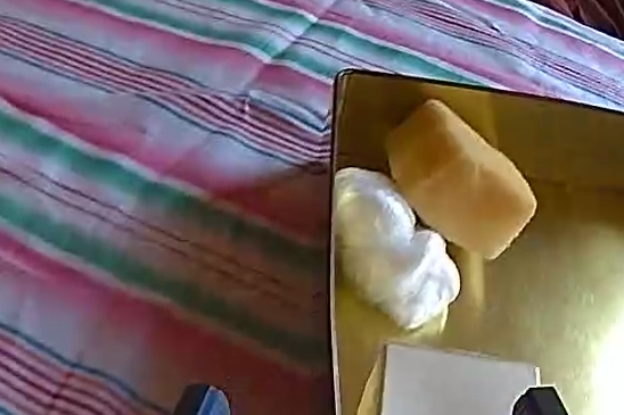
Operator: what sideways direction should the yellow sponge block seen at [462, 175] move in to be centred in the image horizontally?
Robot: Left
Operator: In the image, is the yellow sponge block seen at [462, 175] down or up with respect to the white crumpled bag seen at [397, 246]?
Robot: Up
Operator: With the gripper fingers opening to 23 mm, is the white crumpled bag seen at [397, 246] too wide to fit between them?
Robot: Yep
